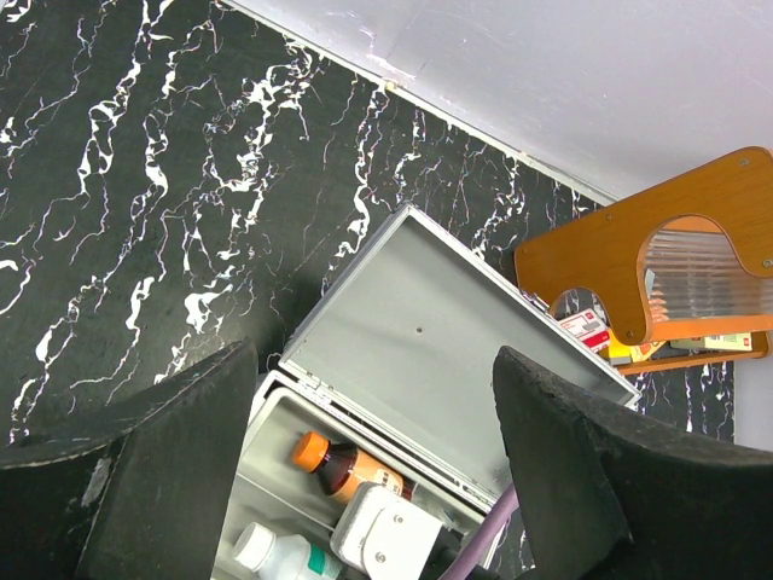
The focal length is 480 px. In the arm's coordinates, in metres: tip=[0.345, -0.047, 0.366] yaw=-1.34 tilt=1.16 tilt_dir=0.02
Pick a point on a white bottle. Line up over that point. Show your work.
White bottle: pixel (278, 558)
Where the gripper would land: (220, 389)
Gap right in the image: about 0.034 m
Gap up in the image: about -0.123 m
Image right, in the arm's axes = (cos(yaw), sin(yaw)) = (cos(-1.34), sin(-1.34)) = (0.229, -0.973)
Image up, in the arm's axes = (-sin(yaw), cos(yaw)) = (0.973, 0.229)
Move = gap right * image right + gap up * image up = 0.034 * (0.229, -0.973) + (-0.123) * (0.973, 0.229) = (-0.112, -0.061) m
Target = tip + move = (0.345, -0.047) + (-0.112, -0.061) = (0.233, -0.108) m
Length of the move = sqrt((-0.112)^2 + (-0.061)^2) = 0.128 m
Already lined up (within 0.02 m)? 0.128 >= 0.02, so no
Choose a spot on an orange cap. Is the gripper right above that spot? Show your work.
Orange cap: pixel (309, 452)
Where the gripper would land: (220, 389)
Gap right in the image: about 0.056 m
Gap up in the image: about -0.050 m
Image right, in the arm's axes = (cos(yaw), sin(yaw)) = (cos(-1.34), sin(-1.34)) = (0.229, -0.973)
Image up, in the arm's axes = (-sin(yaw), cos(yaw)) = (0.973, 0.229)
Move = gap right * image right + gap up * image up = 0.056 * (0.229, -0.973) + (-0.050) * (0.973, 0.229) = (-0.036, -0.066) m
Target = tip + move = (0.345, -0.047) + (-0.036, -0.066) = (0.309, -0.113) m
Length of the move = sqrt((-0.036)^2 + (-0.066)^2) = 0.075 m
Lined up (within 0.02 m)? 0.075 >= 0.02, so no
